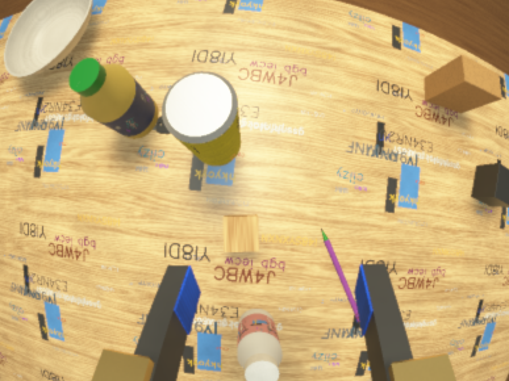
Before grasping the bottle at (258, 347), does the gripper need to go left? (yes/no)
Yes.
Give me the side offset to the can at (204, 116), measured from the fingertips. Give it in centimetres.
It's 4.9cm to the left.
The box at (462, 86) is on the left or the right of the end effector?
I'm going with right.
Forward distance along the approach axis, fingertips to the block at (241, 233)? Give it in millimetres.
130mm.
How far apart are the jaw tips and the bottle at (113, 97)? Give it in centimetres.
20.2cm.
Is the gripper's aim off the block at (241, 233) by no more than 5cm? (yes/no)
No.
